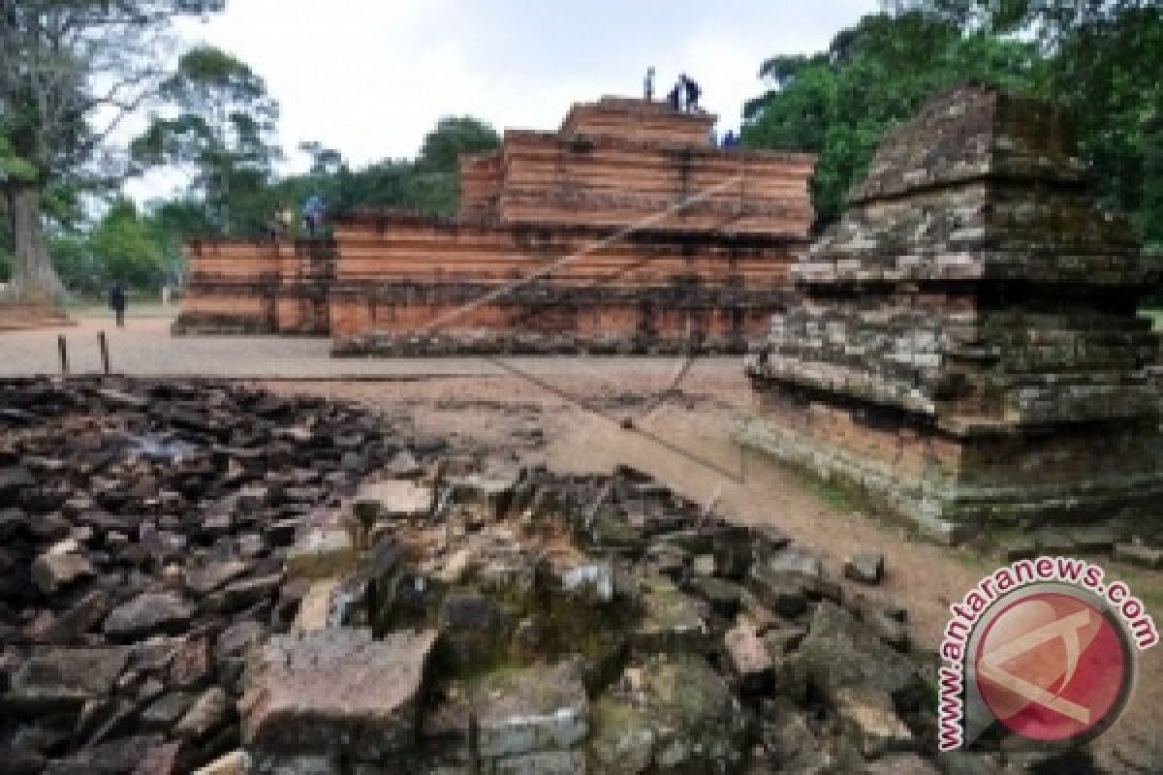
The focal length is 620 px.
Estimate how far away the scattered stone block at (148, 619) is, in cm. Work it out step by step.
Opposite edges: (102, 627), (194, 605)
True span ≈ 40.4 cm
Span in pixels = √((194 − 102)² + (627 − 605)²) = 95 px
Depth = focal length × true span ÷ span in pixels = 620 × 40.4 ÷ 95 = 263.7 cm
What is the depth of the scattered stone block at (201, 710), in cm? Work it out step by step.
Opposite edges: (224, 689), (185, 736)
True span ≈ 19.9 cm
Span in pixels = √((224 − 185)² + (736 − 689)²) = 61 px
Depth = focal length × true span ÷ span in pixels = 620 × 19.9 ÷ 61 = 202.3 cm
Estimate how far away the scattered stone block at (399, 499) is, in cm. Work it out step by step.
Opposite edges: (355, 496), (433, 499)
True span ≈ 35.8 cm
Span in pixels = √((433 − 355)² + (499 − 496)²) = 78 px
Depth = focal length × true span ÷ span in pixels = 620 × 35.8 ÷ 78 = 284.6 cm
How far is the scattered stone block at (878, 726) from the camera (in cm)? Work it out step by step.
Opposite edges: (849, 687), (890, 751)
True span ≈ 24.7 cm
Span in pixels = √((890 − 849)² + (751 − 687)²) = 76 px
Depth = focal length × true span ÷ span in pixels = 620 × 24.7 ÷ 76 = 201.5 cm
